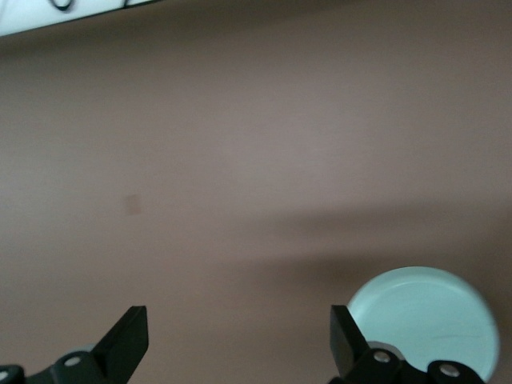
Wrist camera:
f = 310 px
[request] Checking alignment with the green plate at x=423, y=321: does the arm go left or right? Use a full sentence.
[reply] In the photo, the green plate at x=423, y=321 is found to the right of the gripper.
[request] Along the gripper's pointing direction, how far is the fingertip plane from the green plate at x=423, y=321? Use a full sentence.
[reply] Looking down the gripper's axis, the fingertips are behind the green plate at x=423, y=321 by 20.0 cm.
